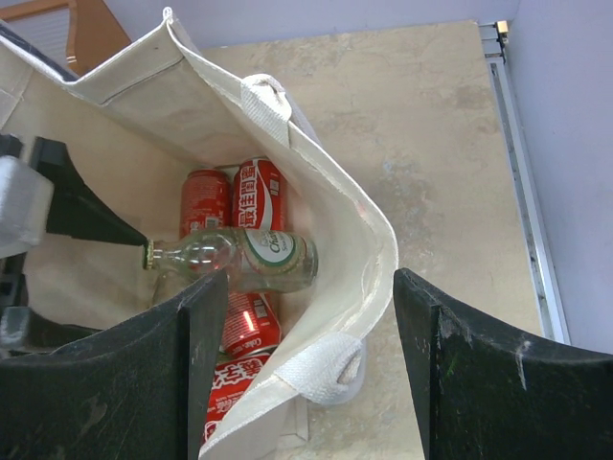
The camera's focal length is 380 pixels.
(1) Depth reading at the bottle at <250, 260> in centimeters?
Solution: 35.9 cm
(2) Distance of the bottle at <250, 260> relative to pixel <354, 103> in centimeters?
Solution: 31.5 cm
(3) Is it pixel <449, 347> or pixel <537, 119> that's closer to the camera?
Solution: pixel <449, 347>
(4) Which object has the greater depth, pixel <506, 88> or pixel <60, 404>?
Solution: pixel <506, 88>
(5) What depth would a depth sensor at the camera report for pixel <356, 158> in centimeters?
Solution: 51.9 cm
